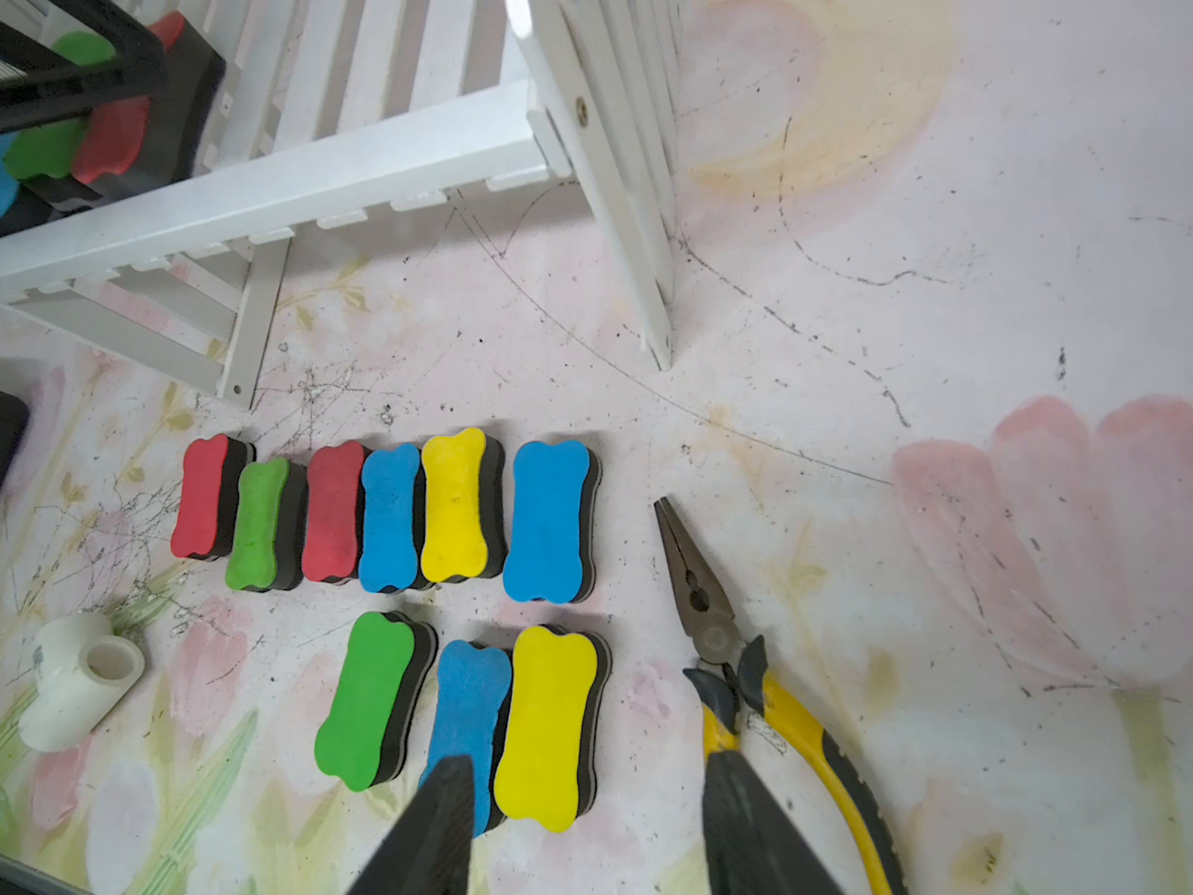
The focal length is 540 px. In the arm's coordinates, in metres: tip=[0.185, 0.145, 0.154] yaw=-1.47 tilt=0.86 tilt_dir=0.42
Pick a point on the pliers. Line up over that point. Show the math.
Pliers: at (803, 738)
Where the gripper would land: (703, 724)
Offset right in the picture: about 0.038 m
Offset up in the picture: about -0.002 m
Picture right, in the arm's axes = (cos(yaw), sin(yaw)) = (cos(-1.47), sin(-1.47)) = (0.101, -0.995)
Picture up, in the arm's axes = (-sin(yaw), cos(yaw)) = (0.995, 0.101)
Move = offset right * picture right + offset up * picture up = 0.038 * (0.101, -0.995) + (-0.002) * (0.995, 0.101) = (0.002, -0.038) m
New position = tip + move = (0.185, 0.145) + (0.002, -0.038) = (0.187, 0.107) m
Distance to move = sqrt(0.002^2 + (-0.038)^2) = 0.038 m
Already lined up (within 0.02 m)? 0.038 >= 0.02, so no
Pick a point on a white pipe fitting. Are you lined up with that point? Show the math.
White pipe fitting: at (75, 677)
Where the gripper would land: (703, 724)
Offset right in the picture: about -0.344 m
Offset up in the picture: about 0.013 m
Picture right, in the arm's axes = (cos(yaw), sin(yaw)) = (cos(-1.47), sin(-1.47)) = (0.101, -0.995)
Picture up, in the arm's axes = (-sin(yaw), cos(yaw)) = (0.995, 0.101)
Move = offset right * picture right + offset up * picture up = -0.344 * (0.101, -0.995) + 0.013 * (0.995, 0.101) = (-0.022, 0.344) m
New position = tip + move = (0.185, 0.145) + (-0.022, 0.344) = (0.163, 0.489) m
Distance to move = sqrt((-0.022)^2 + 0.344^2) = 0.345 m
Lined up (within 0.02 m)? 0.345 >= 0.02, so no
